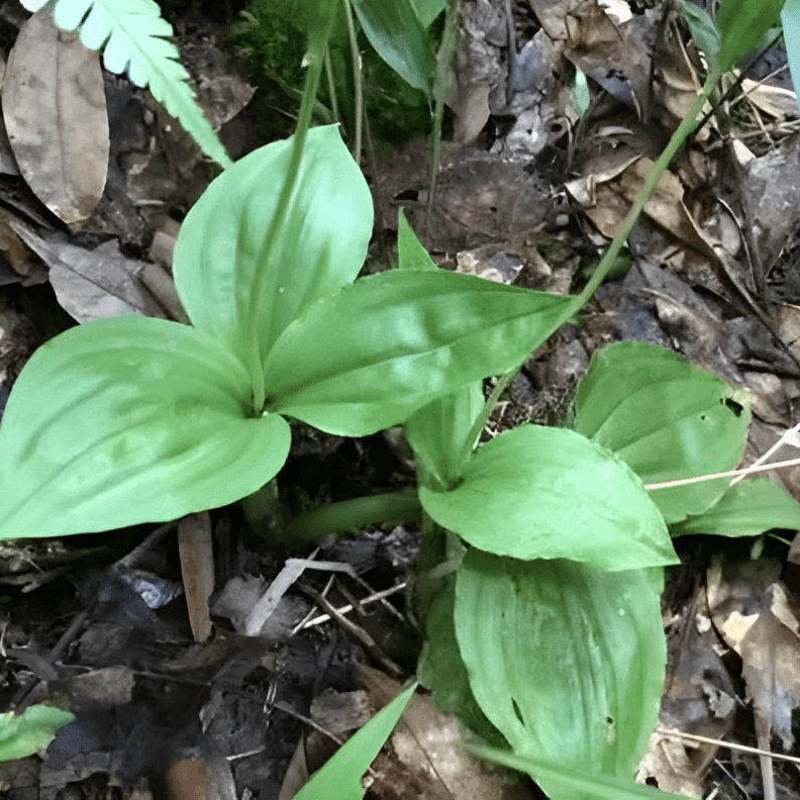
- the brown dead leaf at (93, 278) real width (centimetres): 3
- point-to-point distance the broad green leaf at (126, 431)–the rosette of leaves at (247, 355) (centimetres): 4
- the rosette of leaves at (247, 355) or the brown dead leaf at (93, 278) nearer camera: rosette of leaves
